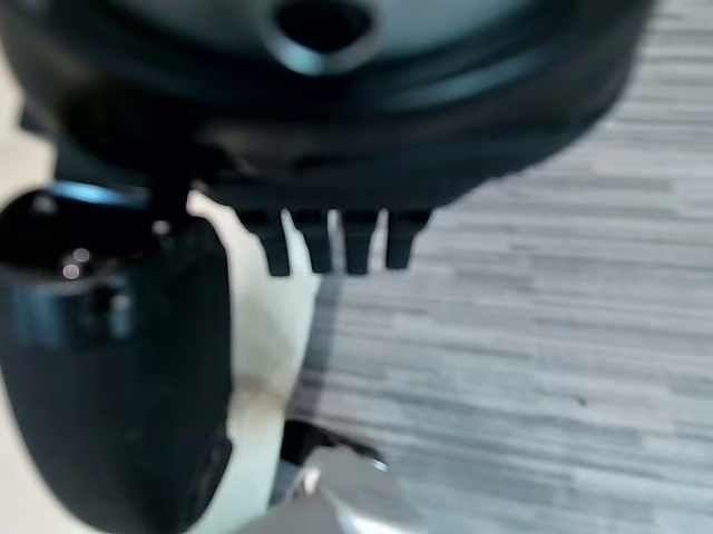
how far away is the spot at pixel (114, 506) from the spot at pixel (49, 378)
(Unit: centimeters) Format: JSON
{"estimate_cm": 4.7}

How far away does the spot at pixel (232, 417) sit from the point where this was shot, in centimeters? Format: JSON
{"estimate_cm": 34.9}

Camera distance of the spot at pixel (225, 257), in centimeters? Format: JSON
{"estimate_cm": 9.0}

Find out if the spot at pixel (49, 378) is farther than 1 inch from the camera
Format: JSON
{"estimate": true}

